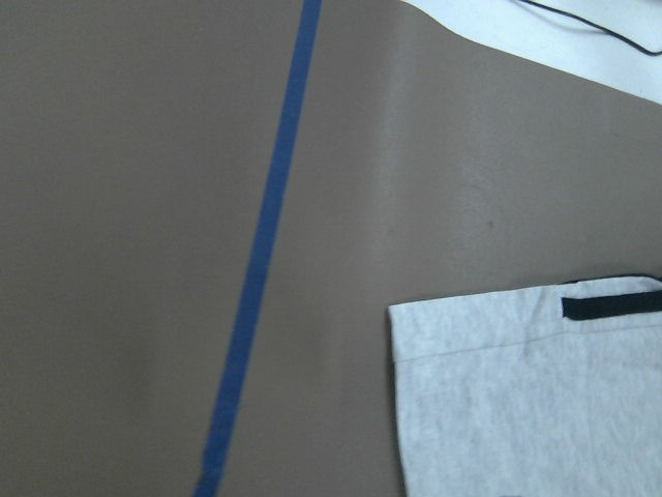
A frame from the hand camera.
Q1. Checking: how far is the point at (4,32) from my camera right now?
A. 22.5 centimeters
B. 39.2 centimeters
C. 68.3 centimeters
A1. A

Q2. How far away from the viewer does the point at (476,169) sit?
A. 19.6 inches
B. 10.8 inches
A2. B

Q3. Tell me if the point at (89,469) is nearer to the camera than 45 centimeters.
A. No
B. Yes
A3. B

